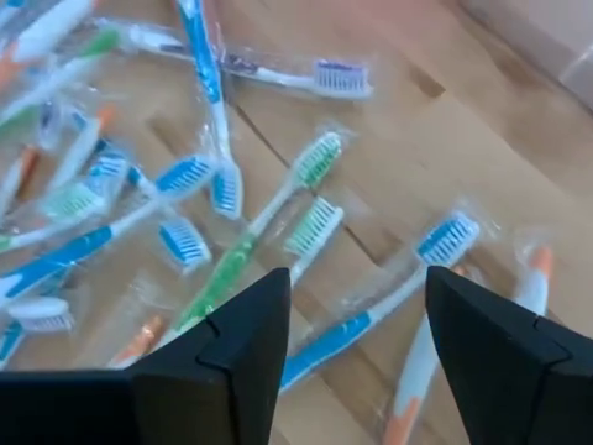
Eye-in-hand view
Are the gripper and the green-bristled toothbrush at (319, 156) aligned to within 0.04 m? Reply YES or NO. YES
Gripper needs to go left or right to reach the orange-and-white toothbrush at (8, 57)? I'd say left.
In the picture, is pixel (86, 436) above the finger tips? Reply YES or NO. NO.
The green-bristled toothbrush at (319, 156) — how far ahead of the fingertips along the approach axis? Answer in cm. That'd be 10.8 cm.
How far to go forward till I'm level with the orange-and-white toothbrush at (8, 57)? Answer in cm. Approximately 17.5 cm.
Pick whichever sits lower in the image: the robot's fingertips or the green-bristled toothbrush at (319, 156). In the image, the robot's fingertips appear lower than the green-bristled toothbrush at (319, 156).
